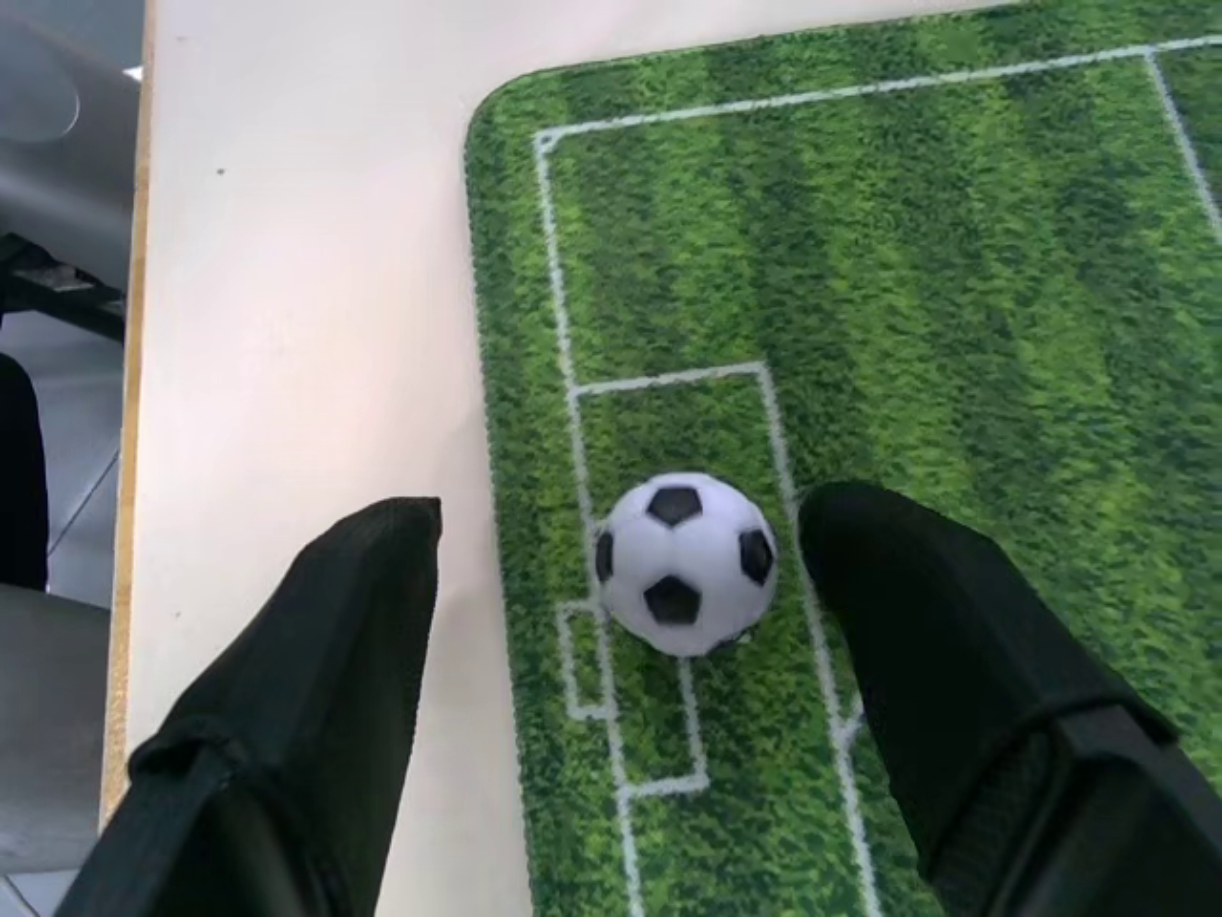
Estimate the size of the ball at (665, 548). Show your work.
Real size ≈ 2.4 cm
Opposite edges: (611, 512), (763, 614)
Size in the image = √((763 - 611)² + (614 - 512)²) = 183 px
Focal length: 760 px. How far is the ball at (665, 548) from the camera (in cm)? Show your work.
Depth = focal length · real size / size in the image = 760 · 2.4 / 183 = 10.0 cm
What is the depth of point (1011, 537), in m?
0.106
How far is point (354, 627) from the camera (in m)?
0.070
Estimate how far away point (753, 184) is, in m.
0.126
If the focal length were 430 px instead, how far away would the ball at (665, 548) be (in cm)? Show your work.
Depth = focal length · real size / size in the image = 430 · 2.4 / 183 = 5.6 cm
